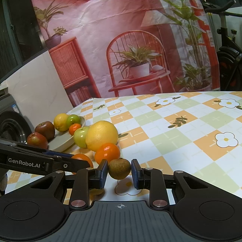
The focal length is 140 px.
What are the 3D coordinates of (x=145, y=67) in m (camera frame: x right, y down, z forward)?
(0.169, -0.371, 0.897)

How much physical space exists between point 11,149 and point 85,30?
2.943ft

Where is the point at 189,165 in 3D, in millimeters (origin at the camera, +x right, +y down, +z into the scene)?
(92, 58, 162)

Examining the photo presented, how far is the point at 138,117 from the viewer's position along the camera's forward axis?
1.125ft

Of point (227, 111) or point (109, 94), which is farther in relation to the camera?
point (109, 94)

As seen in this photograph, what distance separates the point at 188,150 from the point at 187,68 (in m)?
0.953

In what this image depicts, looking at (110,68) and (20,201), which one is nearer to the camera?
(20,201)

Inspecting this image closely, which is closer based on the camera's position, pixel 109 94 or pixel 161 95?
pixel 161 95

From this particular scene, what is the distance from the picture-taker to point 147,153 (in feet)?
0.707

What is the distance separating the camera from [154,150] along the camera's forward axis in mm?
215

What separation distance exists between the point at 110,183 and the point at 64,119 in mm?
280

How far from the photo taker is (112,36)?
2.575ft

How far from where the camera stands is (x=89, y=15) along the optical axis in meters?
0.705

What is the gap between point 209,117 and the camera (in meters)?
0.237

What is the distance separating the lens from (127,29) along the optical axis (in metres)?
0.774

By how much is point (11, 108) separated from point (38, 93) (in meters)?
0.323

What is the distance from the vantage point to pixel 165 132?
249 millimetres
